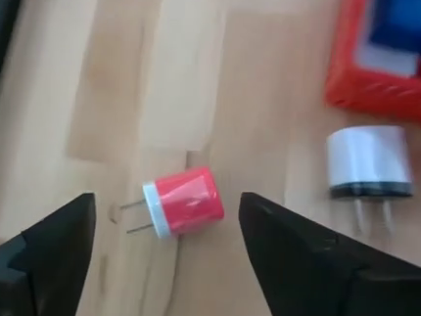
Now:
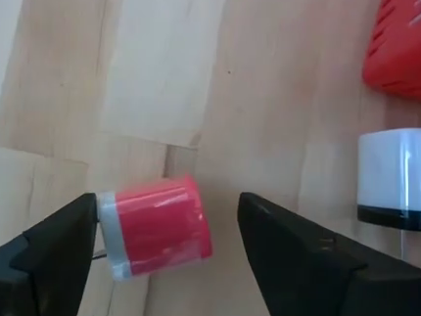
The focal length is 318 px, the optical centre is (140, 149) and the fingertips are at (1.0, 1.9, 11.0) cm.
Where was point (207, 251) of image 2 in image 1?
[220, 215]
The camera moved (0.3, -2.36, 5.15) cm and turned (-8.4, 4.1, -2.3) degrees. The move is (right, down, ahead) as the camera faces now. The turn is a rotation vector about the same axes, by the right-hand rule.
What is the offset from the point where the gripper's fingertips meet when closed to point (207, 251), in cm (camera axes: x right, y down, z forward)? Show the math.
In image 1: (220, 215)
Lens distortion: small
With the camera's turn undone = (220, 215) rotated by (8.4, -4.1, 2.3) degrees = (193, 169)
Parallax in y = 169 - 251 = -82 px
Pixels from centre = 169 - 149 = 20 px
Depth = (focal length × move down - pixels from centre × move ahead) / parallax = (318 × (-2.36) - 20 × 5.15) / (-82) = (-750.48 - 103) / (-82) = -853.48 / (-82) = 10.4 cm
Right of the camera = (x - centre x) × depth / focal length = (207 - 140) × 10.4 / 318 = 2.2 cm
Down from the camera = (y - centre y) × depth / focal length = (251 - 149) × 10.4 / 318 = 3.3 cm
Offset = (right, down, depth) - fingertips = (2.2, 3.3, 10.4) - (1.0, 1.9, 11.0) = (1.2, 1.4, -0.6) cm
Between the fingers? maybe
